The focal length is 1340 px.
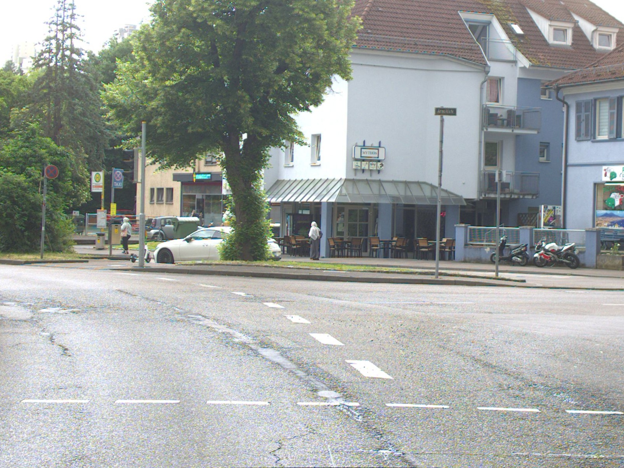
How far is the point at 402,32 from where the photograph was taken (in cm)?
5790

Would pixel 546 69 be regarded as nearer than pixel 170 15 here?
No

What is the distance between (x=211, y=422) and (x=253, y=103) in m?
27.5

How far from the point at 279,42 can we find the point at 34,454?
106 feet

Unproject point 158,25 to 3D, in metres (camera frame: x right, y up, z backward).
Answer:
(-4.10, 5.53, -35.74)

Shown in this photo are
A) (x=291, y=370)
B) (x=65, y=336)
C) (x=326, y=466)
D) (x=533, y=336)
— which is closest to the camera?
(x=326, y=466)

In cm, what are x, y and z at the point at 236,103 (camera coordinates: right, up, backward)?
(-207, 357, -3676)

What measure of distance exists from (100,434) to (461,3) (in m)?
54.3

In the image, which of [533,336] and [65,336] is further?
[533,336]

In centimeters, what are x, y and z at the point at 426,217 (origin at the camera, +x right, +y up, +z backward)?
(519, 75, -6025)

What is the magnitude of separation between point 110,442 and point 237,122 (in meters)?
30.1

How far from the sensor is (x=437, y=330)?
1811cm

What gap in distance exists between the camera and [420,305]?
2369 cm

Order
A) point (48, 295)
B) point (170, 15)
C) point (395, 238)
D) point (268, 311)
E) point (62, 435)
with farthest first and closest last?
point (395, 238)
point (170, 15)
point (48, 295)
point (268, 311)
point (62, 435)

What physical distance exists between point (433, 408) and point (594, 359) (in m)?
5.08

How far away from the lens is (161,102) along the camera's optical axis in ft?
126

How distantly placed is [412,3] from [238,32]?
2786 centimetres

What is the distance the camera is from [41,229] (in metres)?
44.2

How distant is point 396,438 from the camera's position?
9058mm

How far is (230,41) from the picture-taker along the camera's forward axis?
39631 mm

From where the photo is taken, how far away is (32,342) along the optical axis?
15.3 meters

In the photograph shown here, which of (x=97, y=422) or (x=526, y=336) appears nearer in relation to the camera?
(x=97, y=422)

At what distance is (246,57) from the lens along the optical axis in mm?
37643
